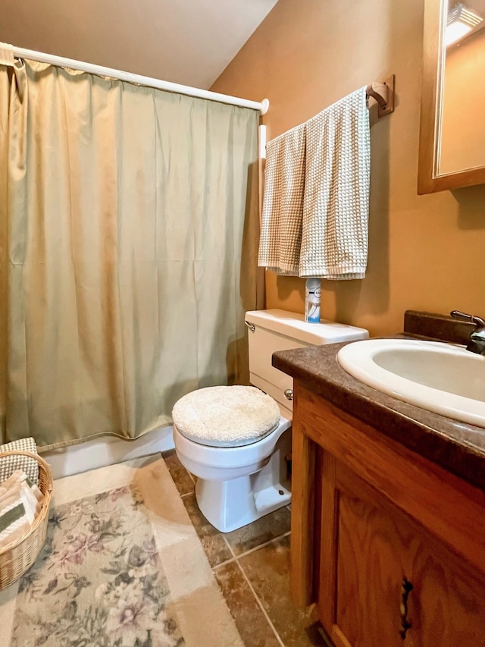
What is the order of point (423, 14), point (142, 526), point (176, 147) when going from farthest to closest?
point (176, 147), point (142, 526), point (423, 14)

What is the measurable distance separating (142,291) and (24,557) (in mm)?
1040

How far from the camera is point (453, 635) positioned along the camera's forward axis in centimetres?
48

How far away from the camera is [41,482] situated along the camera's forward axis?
125 cm

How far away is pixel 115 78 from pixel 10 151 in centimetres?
53

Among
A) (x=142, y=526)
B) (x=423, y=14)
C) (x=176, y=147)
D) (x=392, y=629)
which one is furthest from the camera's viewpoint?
(x=176, y=147)

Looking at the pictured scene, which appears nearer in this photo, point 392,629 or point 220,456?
point 392,629

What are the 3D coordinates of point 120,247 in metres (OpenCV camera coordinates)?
(-0.55, -0.34, 1.47)

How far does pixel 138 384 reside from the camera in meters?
1.57

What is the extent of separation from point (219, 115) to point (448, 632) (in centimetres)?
189

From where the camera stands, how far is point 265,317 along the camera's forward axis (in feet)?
4.57

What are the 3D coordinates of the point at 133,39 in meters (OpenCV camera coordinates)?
(-0.56, -1.47, 1.69)

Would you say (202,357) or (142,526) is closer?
(142,526)

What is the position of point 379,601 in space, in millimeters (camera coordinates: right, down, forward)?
(259, 526, 618)

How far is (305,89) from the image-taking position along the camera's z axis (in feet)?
4.44

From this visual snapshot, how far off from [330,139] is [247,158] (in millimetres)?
671

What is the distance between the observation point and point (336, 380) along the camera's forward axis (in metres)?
0.61

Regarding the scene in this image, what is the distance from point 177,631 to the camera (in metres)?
0.89

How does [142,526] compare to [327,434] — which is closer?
[327,434]

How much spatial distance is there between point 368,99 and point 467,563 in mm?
1203

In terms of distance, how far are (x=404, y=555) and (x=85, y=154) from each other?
1665 millimetres

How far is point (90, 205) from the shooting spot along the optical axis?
1402 millimetres

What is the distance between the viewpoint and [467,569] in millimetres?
441
